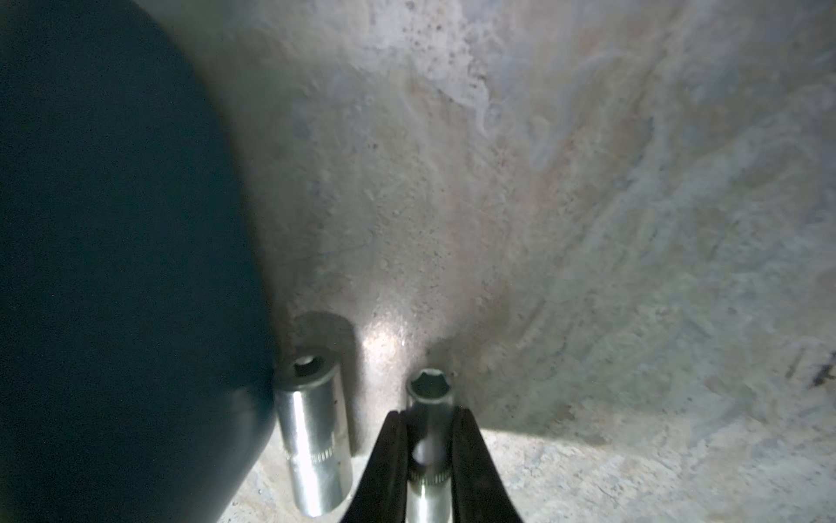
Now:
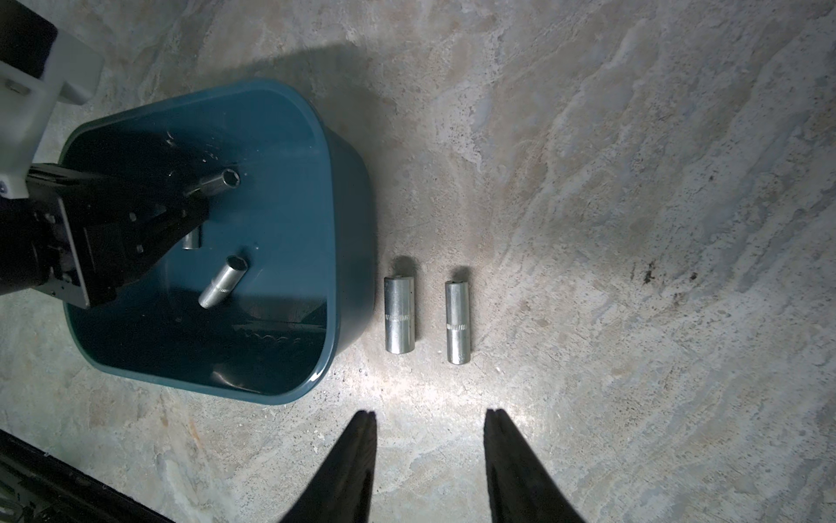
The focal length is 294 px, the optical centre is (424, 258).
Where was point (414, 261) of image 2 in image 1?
[339, 322]
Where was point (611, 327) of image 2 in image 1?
[725, 453]
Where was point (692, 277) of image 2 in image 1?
out of view
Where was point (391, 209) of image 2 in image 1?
[277, 214]
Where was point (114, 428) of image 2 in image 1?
out of view
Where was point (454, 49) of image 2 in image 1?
out of view
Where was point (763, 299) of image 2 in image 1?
out of view
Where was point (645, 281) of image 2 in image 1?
[815, 383]
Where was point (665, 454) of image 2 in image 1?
out of view
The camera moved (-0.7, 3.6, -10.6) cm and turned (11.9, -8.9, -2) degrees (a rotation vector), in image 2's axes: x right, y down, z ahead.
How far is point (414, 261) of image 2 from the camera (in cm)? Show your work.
In image 1: (339, 322)
Lens distortion: small
Without the rotation = (339, 322) rotated by (-11.9, 8.9, 2) degrees = (379, 384)
Parallax in y = 384 - 261 = 123 px
Pixels from centre = 384 - 258 = 126 px
Depth = (focal length × move down - pixels from centre × move ahead) / parallax = (294 × 3.6 - 126 × (-10.6)) / 123 = (1058.4 - (-1335.6)) / 123 = 2394 / 123 = 19.5 cm
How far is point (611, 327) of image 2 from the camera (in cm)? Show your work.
In image 1: (725, 453)
Lens distortion: small, but non-square pixels can throw off triangulation
Depth ≈ 16.5 cm
